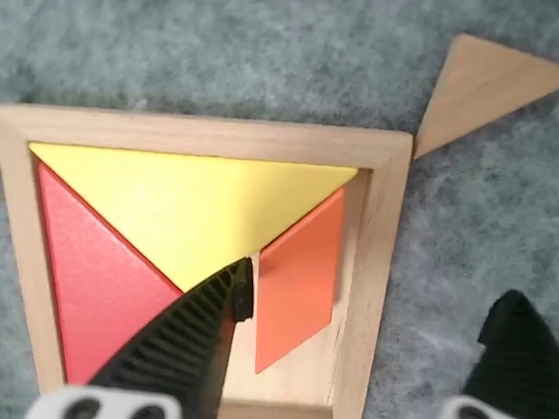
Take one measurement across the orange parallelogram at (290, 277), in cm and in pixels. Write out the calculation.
Real size ≈ 2.6 cm
Endpoints: (258, 274), (336, 283)
Apparent size = √((336 - 258)² + (283 - 274)²) = 79 px
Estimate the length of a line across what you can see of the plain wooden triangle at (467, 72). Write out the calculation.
Real size ≈ 2.4 cm
Endpoints: (452, 42), (491, 121)
Apparent size = √((491 - 452)² + (121 - 42)²) = 88 px
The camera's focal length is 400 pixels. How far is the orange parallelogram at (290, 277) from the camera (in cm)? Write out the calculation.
Distance = focal length × real size / apparent size = 400 × 2.6 / 79 = 13.2 cm
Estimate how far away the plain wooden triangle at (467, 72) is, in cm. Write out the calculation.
Distance = focal length × real size / apparent size = 400 × 2.4 / 88 = 10.9 cm
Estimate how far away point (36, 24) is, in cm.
11.6
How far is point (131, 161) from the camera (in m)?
0.12
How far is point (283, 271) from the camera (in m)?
0.13
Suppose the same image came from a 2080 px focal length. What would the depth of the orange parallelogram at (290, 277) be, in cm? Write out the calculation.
Distance = focal length × real size / apparent size = 2080 × 2.6 / 79 = 68.5 cm
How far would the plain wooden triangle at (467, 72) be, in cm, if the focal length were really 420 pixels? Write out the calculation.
Distance = focal length × real size / apparent size = 420 × 2.4 / 88 = 11.5 cm
